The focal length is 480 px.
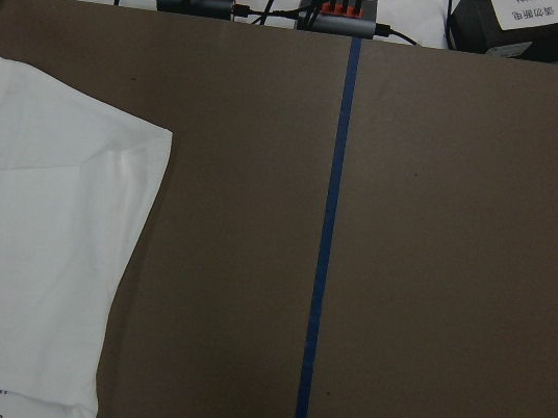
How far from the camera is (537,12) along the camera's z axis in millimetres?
540

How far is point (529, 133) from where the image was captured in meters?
0.475

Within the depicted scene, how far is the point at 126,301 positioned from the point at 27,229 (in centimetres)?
11.7

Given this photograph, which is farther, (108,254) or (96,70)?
(96,70)

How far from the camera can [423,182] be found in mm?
463

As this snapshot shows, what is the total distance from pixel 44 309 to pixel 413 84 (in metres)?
0.411

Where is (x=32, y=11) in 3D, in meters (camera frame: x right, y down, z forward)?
(-0.258, -0.207, 0.490)

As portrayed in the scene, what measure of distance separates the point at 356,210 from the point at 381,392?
16.1 centimetres

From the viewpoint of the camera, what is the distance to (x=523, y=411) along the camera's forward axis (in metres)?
0.424

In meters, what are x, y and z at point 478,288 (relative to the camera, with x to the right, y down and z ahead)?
(0.180, 0.072, 0.444)

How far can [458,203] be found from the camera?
0.460 meters

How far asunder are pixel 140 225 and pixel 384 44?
0.304 meters

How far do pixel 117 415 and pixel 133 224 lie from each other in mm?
167

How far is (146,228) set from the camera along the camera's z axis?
0.449 m

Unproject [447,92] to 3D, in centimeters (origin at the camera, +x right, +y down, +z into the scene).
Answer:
(16.7, -11.7, 48.2)

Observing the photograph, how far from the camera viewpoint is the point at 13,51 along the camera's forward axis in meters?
0.482

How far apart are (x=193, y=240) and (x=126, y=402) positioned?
0.151m

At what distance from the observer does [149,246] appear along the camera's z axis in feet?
1.462

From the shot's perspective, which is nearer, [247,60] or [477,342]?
[477,342]

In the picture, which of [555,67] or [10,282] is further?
[555,67]

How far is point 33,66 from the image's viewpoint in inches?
18.87
